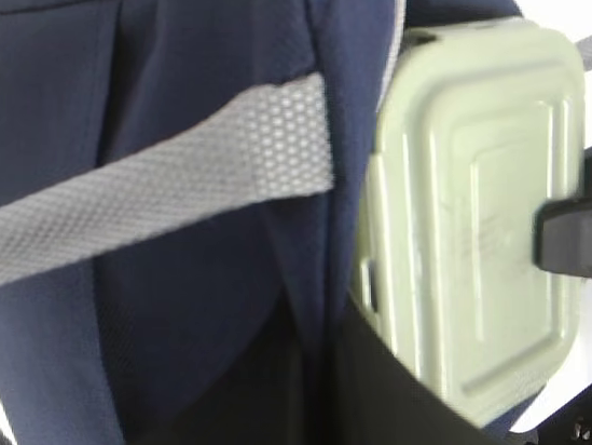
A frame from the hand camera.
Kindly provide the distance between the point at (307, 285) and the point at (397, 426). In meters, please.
That's roughly 0.032 meters.
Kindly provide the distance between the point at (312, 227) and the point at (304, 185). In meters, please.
That's roughly 0.008 meters.
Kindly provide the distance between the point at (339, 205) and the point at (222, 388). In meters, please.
That's roughly 0.035 meters.
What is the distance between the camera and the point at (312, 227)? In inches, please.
It's roughly 3.6 inches from the lens.
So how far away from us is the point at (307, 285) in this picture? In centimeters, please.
It's 9.4 centimeters away.
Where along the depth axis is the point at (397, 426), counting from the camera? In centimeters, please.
Close to 6.7 centimeters.
